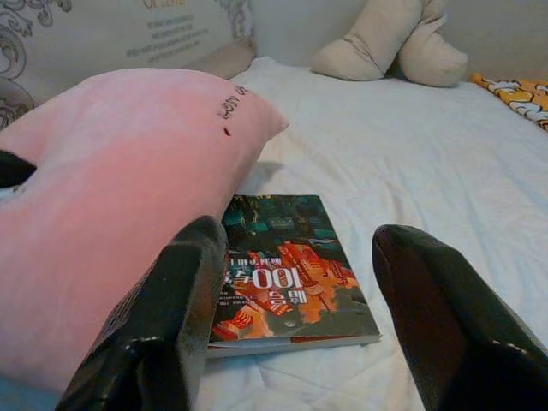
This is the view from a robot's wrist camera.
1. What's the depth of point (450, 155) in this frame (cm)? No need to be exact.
Depth: 63 cm.
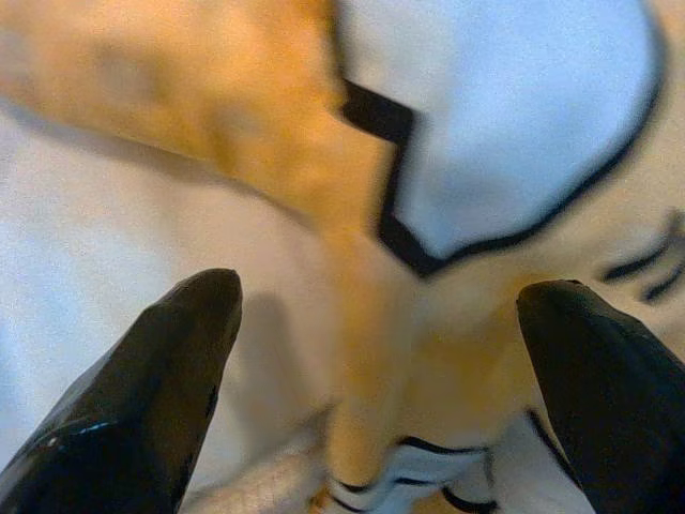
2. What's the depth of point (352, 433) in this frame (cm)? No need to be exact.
Depth: 13 cm.
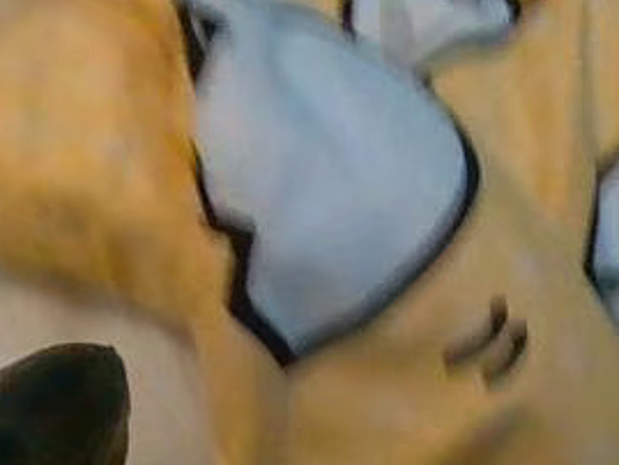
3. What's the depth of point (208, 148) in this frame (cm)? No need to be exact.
Depth: 25 cm.
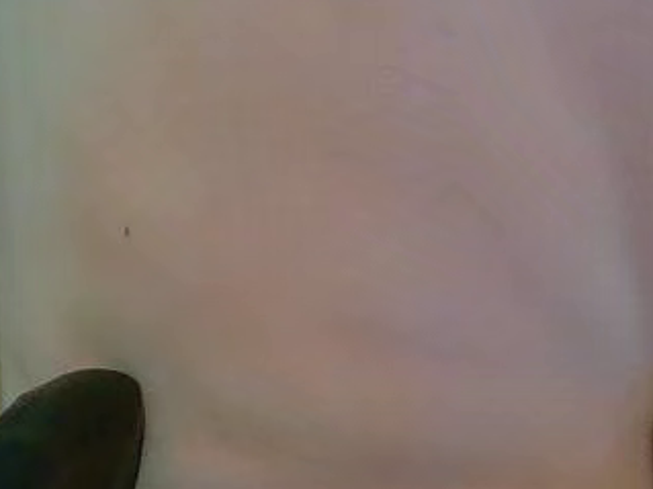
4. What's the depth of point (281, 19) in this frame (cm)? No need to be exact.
Depth: 10 cm.
